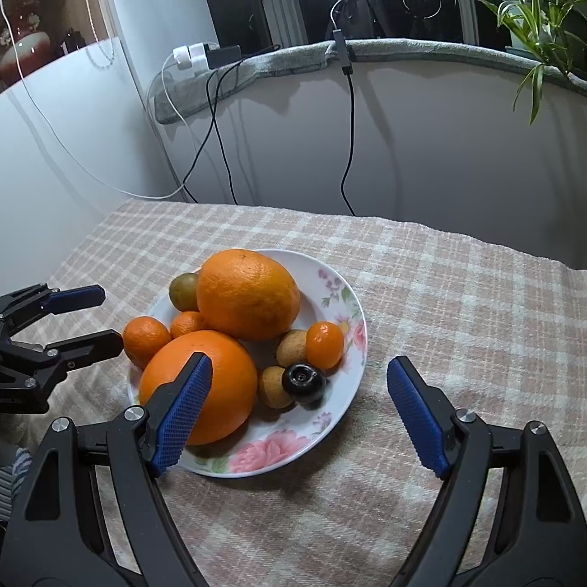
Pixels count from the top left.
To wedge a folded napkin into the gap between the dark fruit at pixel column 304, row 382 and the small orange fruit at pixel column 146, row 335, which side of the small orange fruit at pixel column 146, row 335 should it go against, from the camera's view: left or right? Right.
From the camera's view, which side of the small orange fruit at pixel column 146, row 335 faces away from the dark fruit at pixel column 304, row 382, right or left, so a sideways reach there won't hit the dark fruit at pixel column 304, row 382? Left.
